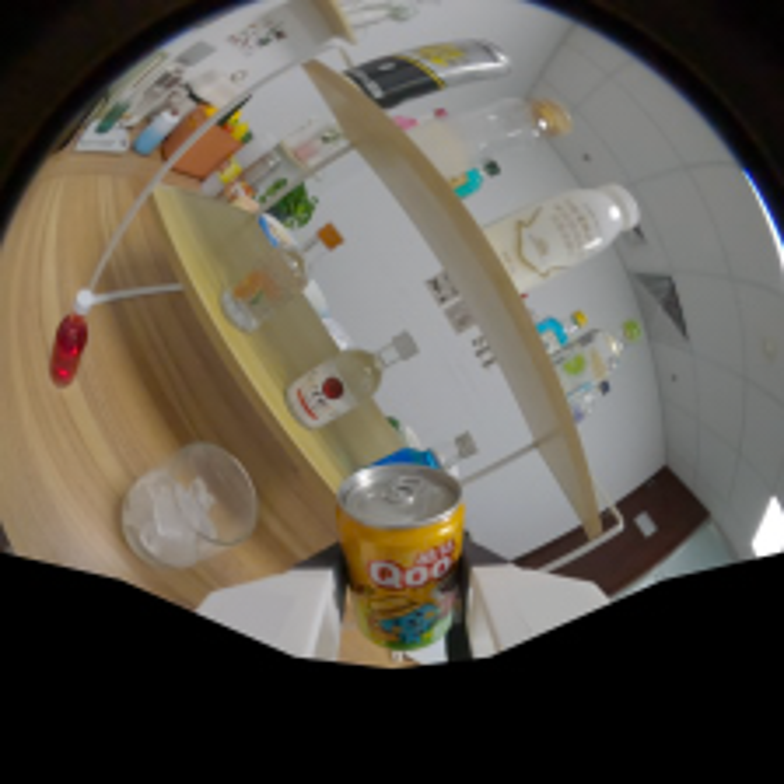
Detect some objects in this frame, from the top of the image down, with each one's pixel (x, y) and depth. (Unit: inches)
1. wooden shelf: [407, 173]; 6.3 in
2. green plant: [295, 208]; 45.2 in
3. white bottle: [568, 229]; 5.9 in
4. wooden shelf: [204, 232]; 8.0 in
5. white bottle: [348, 379]; 7.8 in
6. clear glass with ice: [201, 502]; 7.2 in

